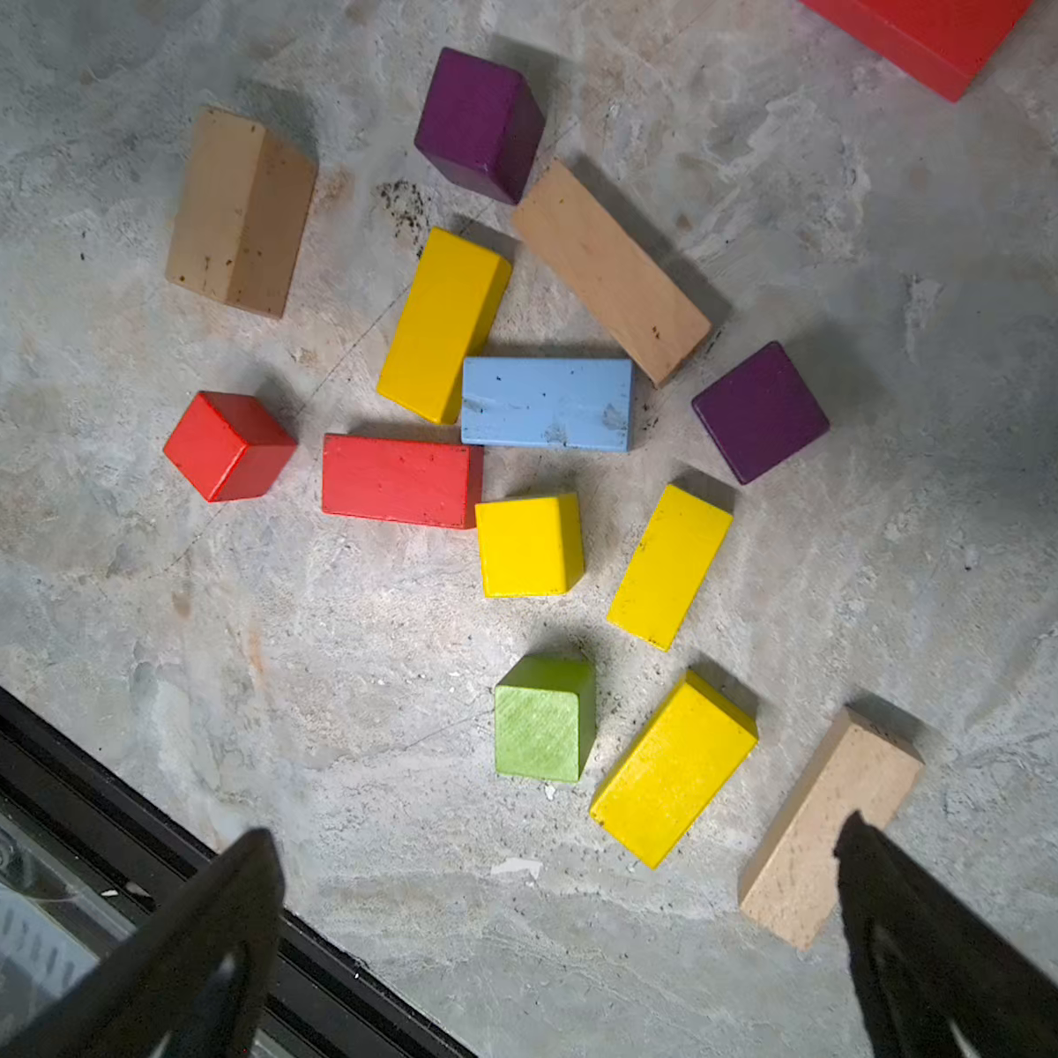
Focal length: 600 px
The breadth of the yellow bar at (443, 324) is about 3.2 centimetres.
The length of the loose blue bar at (545, 404) is about 6.0 centimetres.
The photo places the yellow bar at (443, 324) at a depth of 21.4 centimetres.
